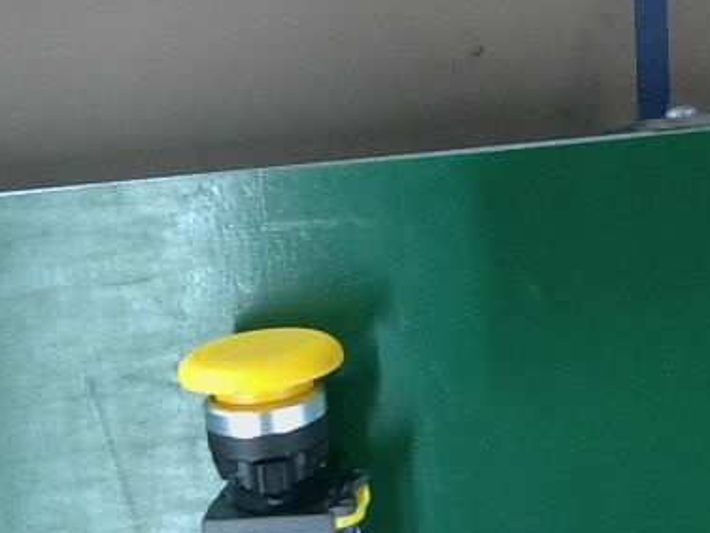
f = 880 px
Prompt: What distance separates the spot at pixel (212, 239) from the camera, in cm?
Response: around 23.0 centimetres

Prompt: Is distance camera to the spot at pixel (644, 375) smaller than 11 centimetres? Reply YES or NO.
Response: NO

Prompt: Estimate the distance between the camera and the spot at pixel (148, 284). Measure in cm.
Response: around 23.5 centimetres

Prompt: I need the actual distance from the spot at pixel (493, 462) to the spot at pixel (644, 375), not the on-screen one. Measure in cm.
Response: around 4.5 centimetres

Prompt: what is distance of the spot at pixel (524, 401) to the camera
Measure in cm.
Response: around 22.3 centimetres

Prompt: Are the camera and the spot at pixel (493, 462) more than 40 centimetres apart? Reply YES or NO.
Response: NO

